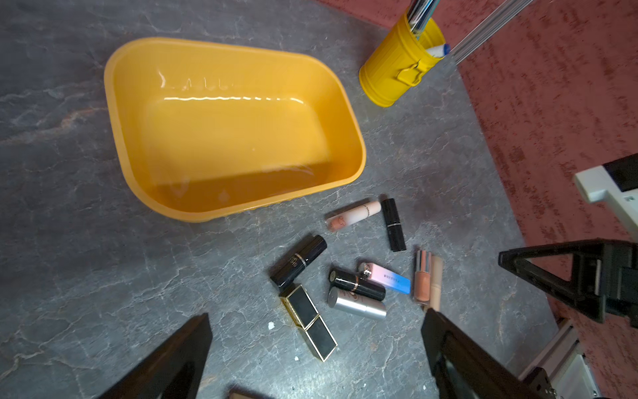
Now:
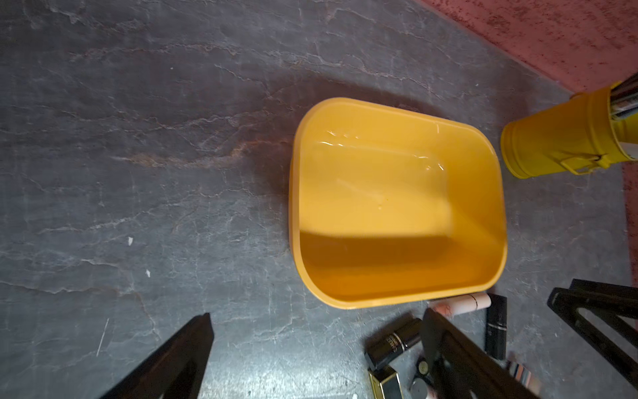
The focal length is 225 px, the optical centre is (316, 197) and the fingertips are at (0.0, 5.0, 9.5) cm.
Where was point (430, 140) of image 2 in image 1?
[278, 77]
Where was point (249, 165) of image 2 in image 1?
[87, 133]
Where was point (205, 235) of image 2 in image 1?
[42, 210]
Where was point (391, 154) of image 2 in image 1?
[252, 100]
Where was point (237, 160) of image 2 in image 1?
[69, 130]
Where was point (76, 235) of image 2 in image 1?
out of view
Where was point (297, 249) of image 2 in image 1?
[135, 186]
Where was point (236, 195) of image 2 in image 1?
[76, 164]
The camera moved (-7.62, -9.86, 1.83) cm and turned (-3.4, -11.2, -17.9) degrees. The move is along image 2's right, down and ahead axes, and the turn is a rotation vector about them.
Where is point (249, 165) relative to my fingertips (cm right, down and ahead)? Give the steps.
In image 1: (87, 133)
Lens distortion: small
Without the rotation = (87, 133) rotated by (3.4, 11.2, 17.9) degrees = (185, 76)
Parallax in y = 76 − 165 = -89 px
Pixels from centre = 76 − 197 = -121 px
Depth = (focal length × move down − pixels from centre × move ahead) ÷ parallax = (225 × (-9.86) − (-121) × 1.83) ÷ (-89) = (-2218.5 − (-221.43)) ÷ (-89) = -1997.07 ÷ (-89) = 22.4 cm
Right of the camera ≈ -6.8 cm
Down from the camera ≈ -3.0 cm
From the fingertips = (right, down, depth) − fingertips = (-6.8, -3.0, 22.4) − (0.0, 5.0, 9.5) = (-6.8, -8.0, 12.9) cm
Between the fingers? no
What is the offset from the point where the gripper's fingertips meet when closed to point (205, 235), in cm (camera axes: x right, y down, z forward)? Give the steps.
In image 1: (42, 210)
Lens distortion: small
Without the rotation = (42, 210) rotated by (3.4, 11.2, 17.9) degrees = (138, 131)
Parallax in y = 131 − 235 = -104 px
Pixels from centre = 131 − 197 = -66 px
Depth = (focal length × move down − pixels from centre × move ahead) ÷ parallax = (225 × (-9.86) − (-66) × 1.83) ÷ (-104) = (-2218.5 − (-120.78)) ÷ (-104) = -2097.72 ÷ (-104) = 20.2 cm
Right of the camera ≈ -10.0 cm
Down from the camera ≈ 3.1 cm
From the fingertips = (right, down, depth) − fingertips = (-10.0, 3.1, 20.2) − (0.0, 5.0, 9.5) = (-10.0, -1.9, 10.7) cm
Between the fingers? no
